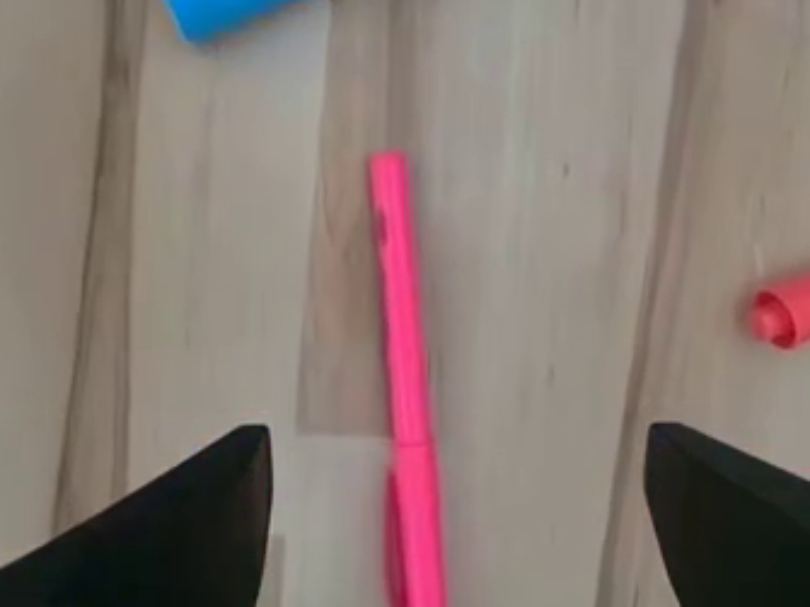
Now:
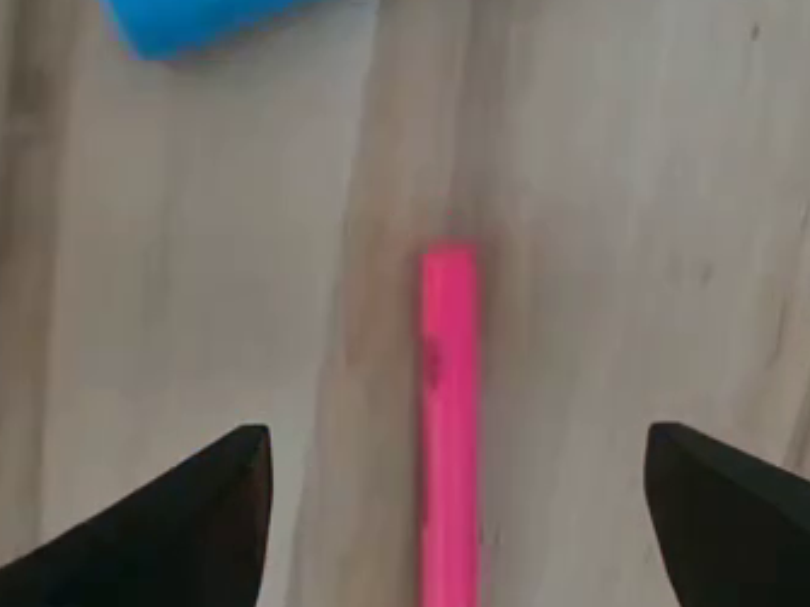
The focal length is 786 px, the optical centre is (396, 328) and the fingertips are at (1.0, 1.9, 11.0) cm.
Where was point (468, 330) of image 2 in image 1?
[404, 210]
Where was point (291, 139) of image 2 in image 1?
[281, 93]
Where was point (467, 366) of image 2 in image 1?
[405, 235]
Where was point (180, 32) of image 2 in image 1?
[214, 25]
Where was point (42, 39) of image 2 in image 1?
[122, 37]
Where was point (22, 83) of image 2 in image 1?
[112, 63]
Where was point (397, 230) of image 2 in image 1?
[354, 150]
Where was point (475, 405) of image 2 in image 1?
[414, 261]
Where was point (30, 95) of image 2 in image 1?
[117, 71]
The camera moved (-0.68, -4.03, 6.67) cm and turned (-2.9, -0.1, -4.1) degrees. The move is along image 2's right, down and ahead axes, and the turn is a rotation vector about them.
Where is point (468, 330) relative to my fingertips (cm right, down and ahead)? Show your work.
Same point in image 1: (404, 210)
Lens distortion: small
Corrected for the turn = (404, 210) rotated by (2.9, 0.1, 4.1) degrees = (415, 170)
Parallax in y = 170 - 330 = -160 px
Pixels from centre = 170 - 328 = -158 px
Depth = (focal length · move down - pixels from centre · move ahead) / parallax = (786 · (-4.03) - (-158) · 6.67) / (-160) = (-3167.58 - (-1053.86)) / (-160) = -2113.72 / (-160) = 13.2 cm
Right of the camera = (x - centre x) · depth / focal length = (468 - 396) · 13.2 / 786 = 1.2 cm
Down from the camera = (y - centre y) · depth / focal length = (330 - 328) · 13.2 / 786 = 0.0 cm
Offset = (right, down, depth) - fingertips = (1.2, 0.0, 13.2) - (1.0, 1.9, 11.0) = (0.2, -1.9, 2.2) cm
Between the fingers? no
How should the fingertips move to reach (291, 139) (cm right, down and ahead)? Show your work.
Same point in image 1: (281, 93)
Lens distortion: small
Corrected for the turn = (281, 93) rotated by (2.9, 0.1, 4.1) degrees = (299, 41)
Parallax in y = 41 - 139 = -98 px
Pixels from centre = 41 - 328 = -287 px
Depth = (focal length · move down - pixels from centre · move ahead) / parallax = (786 · (-4.03) - (-287) · 6.67) / (-98) = (-3167.58 - (-1914.29)) / (-98) = -1253.29 / (-98) = 12.8 cm
Right of the camera = (x - centre x) · depth / focal length = (291 - 396) · 12.8 / 786 = -1.7 cm
Down from the camera = (y - centre y) · depth / focal length = (139 - 328) · 12.8 / 786 = -3.1 cm
Offset = (right, down, depth) - fingertips = (-1.7, -3.1, 12.8) - (1.0, 1.9, 11.0) = (-2.7, -5.0, 1.8) cm
Between the fingers? no
